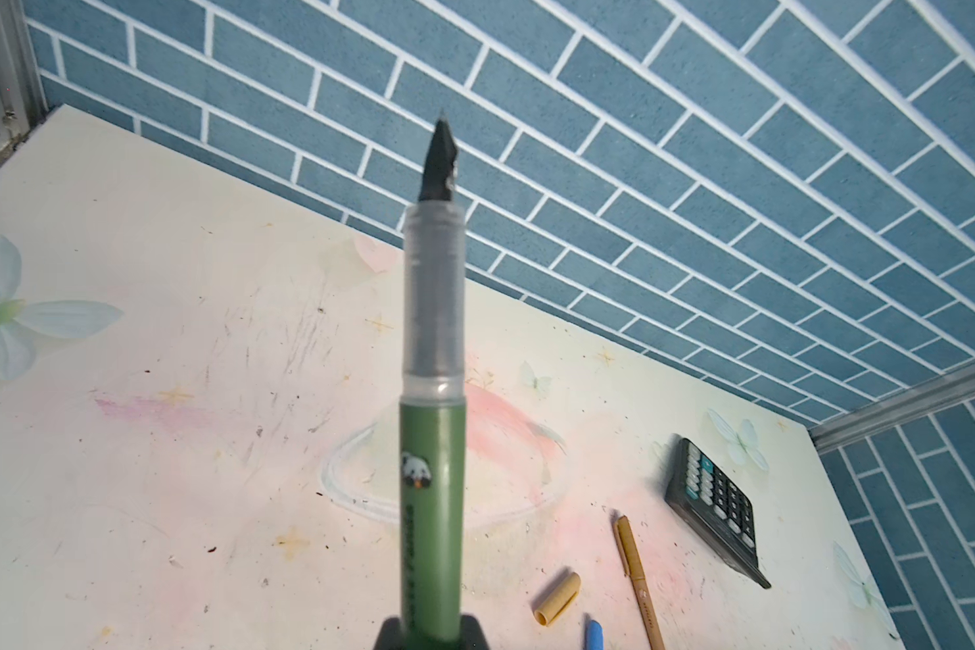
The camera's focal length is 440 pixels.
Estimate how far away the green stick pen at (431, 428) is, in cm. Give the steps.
True span ≈ 1.1 cm
Edge pixels: (400, 428), (465, 428)
Span in the image = 465 − 400 = 65 px
Distance from the camera = focal length × true span ÷ span in the image = 440 × 1.1 ÷ 65 = 7.4 cm
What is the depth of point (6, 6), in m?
0.364
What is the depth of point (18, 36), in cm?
38.0
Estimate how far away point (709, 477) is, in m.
0.545
